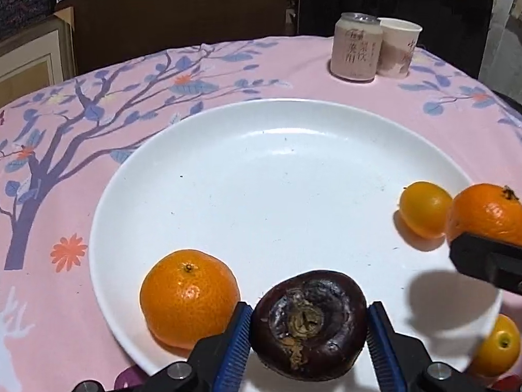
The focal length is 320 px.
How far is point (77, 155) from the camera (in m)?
0.248
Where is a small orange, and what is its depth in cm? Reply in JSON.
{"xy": [487, 210], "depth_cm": 12.0}
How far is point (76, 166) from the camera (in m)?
0.238
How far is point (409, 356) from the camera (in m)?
0.085
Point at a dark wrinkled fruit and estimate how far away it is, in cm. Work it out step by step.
Position in the image: (308, 331)
Edges: (250, 325), (366, 325)
Apparent size = 366 - 250 = 116 px
Actual size: about 4.1 cm
Distance from the camera = focal length * actual size / apparent size = 320 * 4.1 / 116 = 11.3 cm
